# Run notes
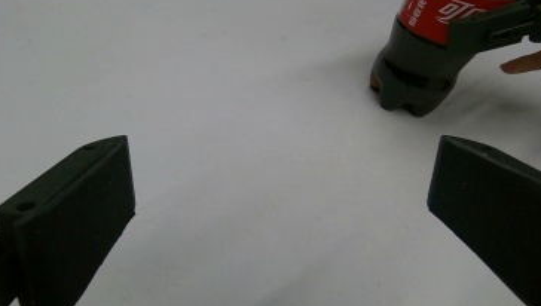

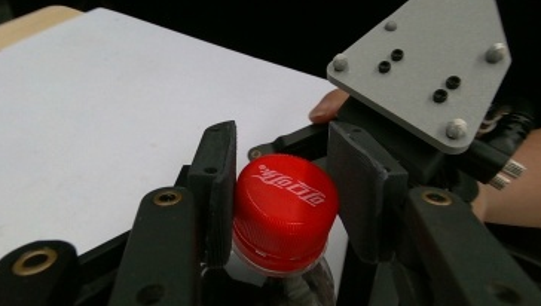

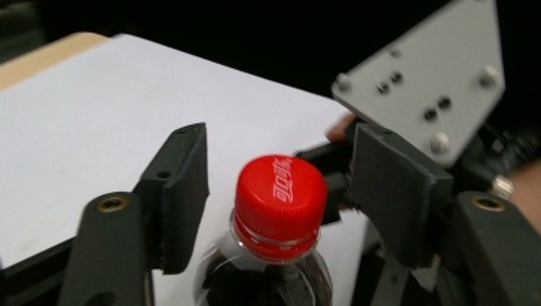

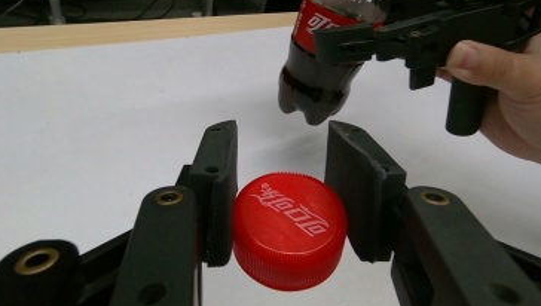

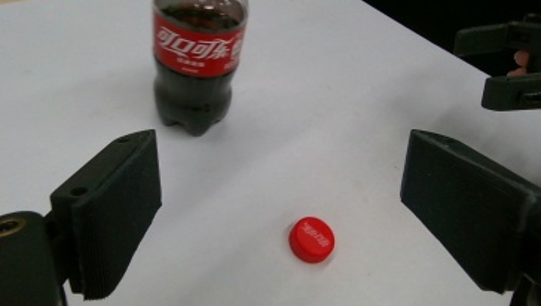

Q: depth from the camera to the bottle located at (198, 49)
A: 197 millimeters from the camera.
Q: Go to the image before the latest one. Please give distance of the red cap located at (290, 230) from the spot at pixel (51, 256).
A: ~50 millimeters
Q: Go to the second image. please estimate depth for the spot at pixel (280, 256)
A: Around 91 millimeters.
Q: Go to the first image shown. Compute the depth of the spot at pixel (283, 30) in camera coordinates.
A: Roughly 327 millimeters from the viewpoint.
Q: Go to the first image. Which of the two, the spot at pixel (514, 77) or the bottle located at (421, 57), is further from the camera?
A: The spot at pixel (514, 77).
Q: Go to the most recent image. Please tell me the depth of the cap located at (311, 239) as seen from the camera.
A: The cap located at (311, 239) sits about 220 millimeters away.
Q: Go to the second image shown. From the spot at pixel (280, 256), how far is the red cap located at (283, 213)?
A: ~14 millimeters
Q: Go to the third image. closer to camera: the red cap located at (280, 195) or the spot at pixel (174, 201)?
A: Should be the spot at pixel (174, 201).
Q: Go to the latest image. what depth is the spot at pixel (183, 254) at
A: Maybe 205 millimeters.
